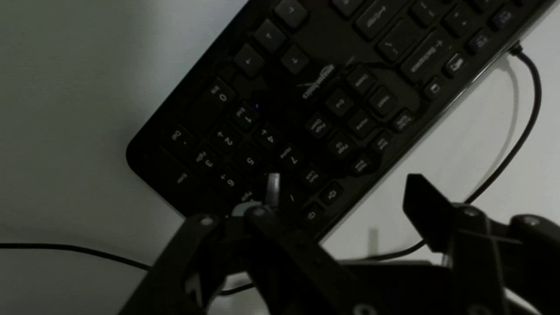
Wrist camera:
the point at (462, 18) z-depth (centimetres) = 19
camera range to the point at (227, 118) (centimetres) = 20
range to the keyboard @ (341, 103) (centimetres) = 20
